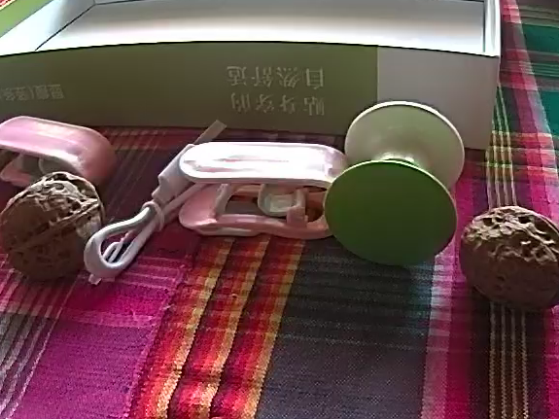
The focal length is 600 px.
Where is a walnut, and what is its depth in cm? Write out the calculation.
Position in the image: (519, 259)
Edge pixels: (503, 304), (534, 211)
Size in pixels = √((534 - 503)² + (304 - 211)²) = 98 px
Actual size ≈ 2.4 cm
Depth = focal length × actual size / size in pixels = 600 × 2.4 / 98 = 14.7 cm
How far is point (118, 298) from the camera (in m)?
0.155
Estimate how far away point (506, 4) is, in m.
0.296
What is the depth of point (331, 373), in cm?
13.8
